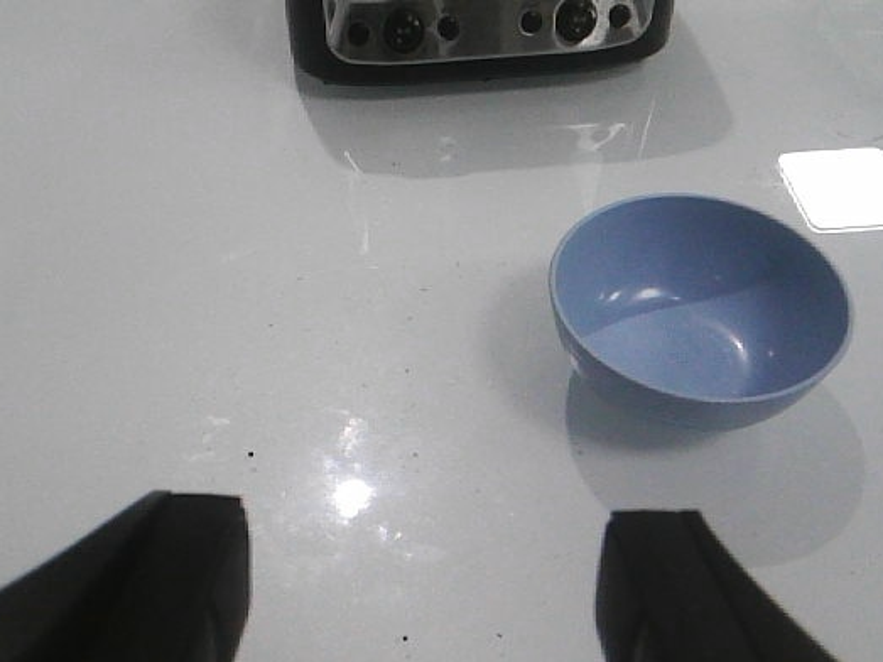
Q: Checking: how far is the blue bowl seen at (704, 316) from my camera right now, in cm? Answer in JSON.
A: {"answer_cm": 43.4}
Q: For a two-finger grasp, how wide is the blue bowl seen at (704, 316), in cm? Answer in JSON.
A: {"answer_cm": 13.0}
